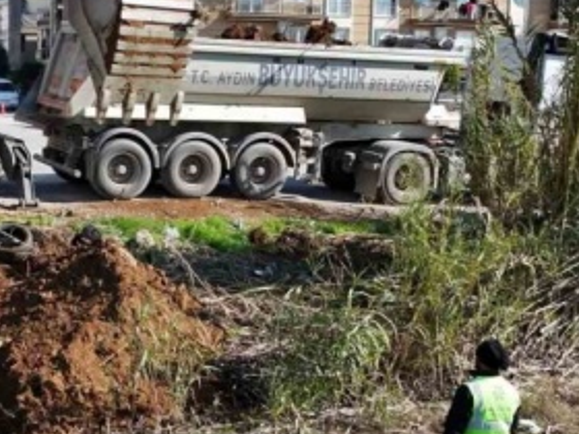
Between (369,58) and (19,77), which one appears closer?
(369,58)

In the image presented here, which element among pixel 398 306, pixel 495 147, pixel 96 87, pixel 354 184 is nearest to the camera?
pixel 398 306

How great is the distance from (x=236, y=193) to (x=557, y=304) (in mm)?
8984

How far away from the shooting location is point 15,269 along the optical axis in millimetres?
10618

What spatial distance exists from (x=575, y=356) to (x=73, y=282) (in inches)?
156

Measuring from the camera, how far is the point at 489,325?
26.8 feet

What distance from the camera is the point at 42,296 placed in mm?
9046

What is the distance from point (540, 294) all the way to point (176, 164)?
8511 millimetres

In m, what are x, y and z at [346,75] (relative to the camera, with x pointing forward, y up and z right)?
(17.52, 2.23, 0.88)

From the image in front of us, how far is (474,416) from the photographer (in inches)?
203

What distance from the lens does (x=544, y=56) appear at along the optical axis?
1055cm

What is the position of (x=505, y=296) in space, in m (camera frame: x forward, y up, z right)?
(8.46, -0.58, 1.58)

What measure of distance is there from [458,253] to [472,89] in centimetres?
261

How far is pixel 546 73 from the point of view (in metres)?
10.2

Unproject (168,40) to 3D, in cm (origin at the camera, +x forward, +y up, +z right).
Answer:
(1515, 245, -167)

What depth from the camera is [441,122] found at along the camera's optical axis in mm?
18698

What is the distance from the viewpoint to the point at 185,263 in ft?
34.5

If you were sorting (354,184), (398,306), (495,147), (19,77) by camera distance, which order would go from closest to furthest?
(398,306) → (495,147) → (354,184) → (19,77)

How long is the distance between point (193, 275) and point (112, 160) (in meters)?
6.25

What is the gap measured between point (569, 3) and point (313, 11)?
47.7 meters

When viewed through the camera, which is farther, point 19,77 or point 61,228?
point 19,77

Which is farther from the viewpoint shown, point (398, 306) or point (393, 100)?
point (393, 100)

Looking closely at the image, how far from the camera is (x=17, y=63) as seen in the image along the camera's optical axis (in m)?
60.6
